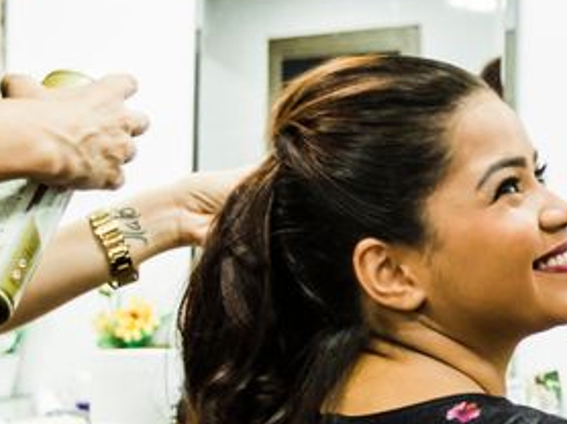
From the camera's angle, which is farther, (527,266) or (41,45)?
(41,45)

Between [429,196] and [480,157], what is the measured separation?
7cm

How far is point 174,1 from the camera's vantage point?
3.08 metres

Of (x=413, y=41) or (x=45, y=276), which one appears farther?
(x=413, y=41)

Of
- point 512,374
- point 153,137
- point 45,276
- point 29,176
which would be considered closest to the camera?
point 29,176

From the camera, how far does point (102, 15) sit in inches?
126

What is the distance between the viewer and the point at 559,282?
1203 millimetres

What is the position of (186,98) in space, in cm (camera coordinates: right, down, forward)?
(-24, -28, 303)

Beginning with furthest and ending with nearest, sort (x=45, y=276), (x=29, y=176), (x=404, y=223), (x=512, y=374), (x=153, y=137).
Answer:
(x=153, y=137) > (x=512, y=374) > (x=45, y=276) > (x=404, y=223) > (x=29, y=176)

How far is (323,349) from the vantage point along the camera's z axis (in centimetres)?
118

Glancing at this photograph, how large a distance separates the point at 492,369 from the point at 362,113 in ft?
0.97

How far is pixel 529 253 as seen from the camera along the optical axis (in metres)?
1.18

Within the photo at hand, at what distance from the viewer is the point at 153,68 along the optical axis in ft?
10.2

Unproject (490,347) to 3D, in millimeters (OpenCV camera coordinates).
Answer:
(212, 139, 1205)

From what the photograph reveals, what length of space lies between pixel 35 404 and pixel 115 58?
0.92m

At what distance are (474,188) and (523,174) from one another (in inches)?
2.6

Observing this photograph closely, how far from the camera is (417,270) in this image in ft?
3.85

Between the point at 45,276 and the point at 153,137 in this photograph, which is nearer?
the point at 45,276

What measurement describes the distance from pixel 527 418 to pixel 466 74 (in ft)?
1.41

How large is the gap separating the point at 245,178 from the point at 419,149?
0.69 ft

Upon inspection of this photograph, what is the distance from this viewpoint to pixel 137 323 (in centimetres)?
274

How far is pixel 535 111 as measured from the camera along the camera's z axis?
8.53 ft

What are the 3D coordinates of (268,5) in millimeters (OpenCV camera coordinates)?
(-34, -488, 2875)
